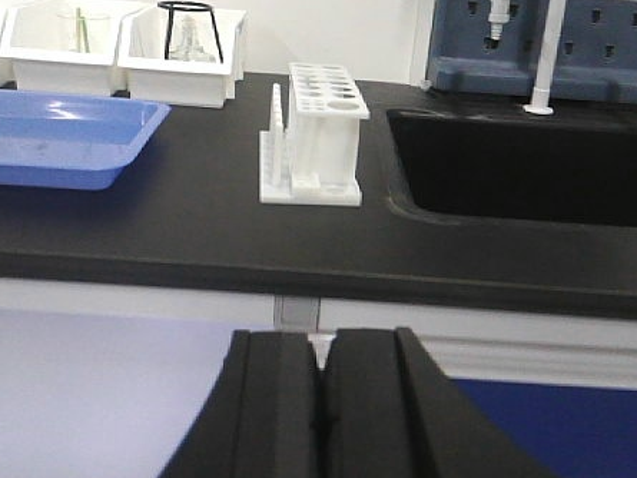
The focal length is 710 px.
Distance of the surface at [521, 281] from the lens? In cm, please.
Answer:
58.0cm
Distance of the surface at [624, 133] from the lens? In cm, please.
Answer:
105.3cm
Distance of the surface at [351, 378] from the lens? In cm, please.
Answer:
10.9cm
